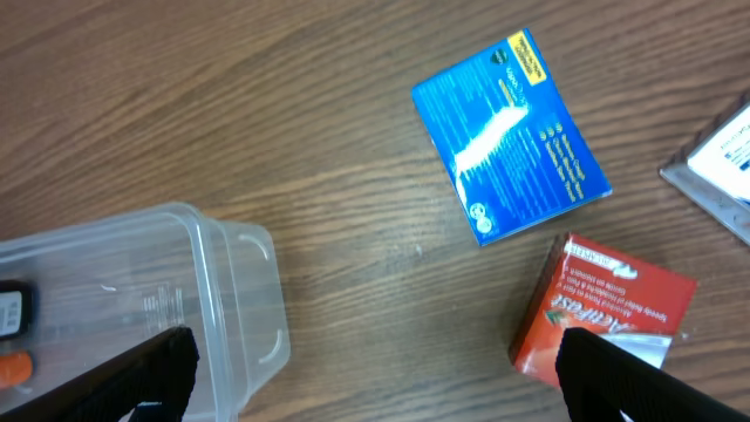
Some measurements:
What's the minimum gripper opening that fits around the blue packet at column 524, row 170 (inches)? 3.0 inches
